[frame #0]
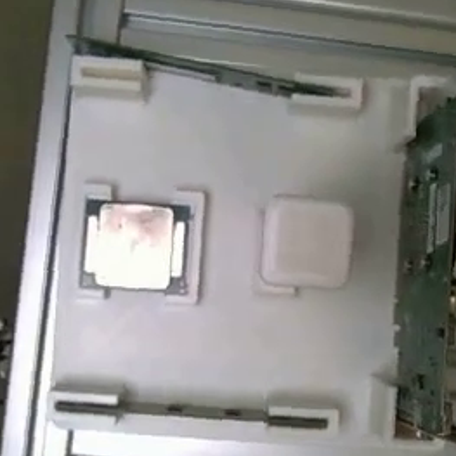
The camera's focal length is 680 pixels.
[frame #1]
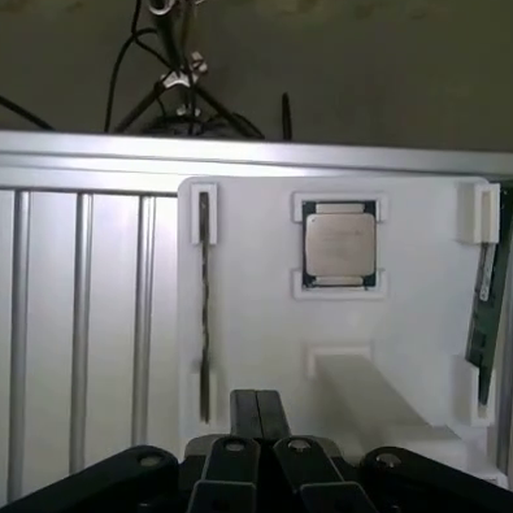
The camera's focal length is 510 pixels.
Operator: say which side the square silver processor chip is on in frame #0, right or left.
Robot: Left.
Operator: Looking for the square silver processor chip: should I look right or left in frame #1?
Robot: Right.
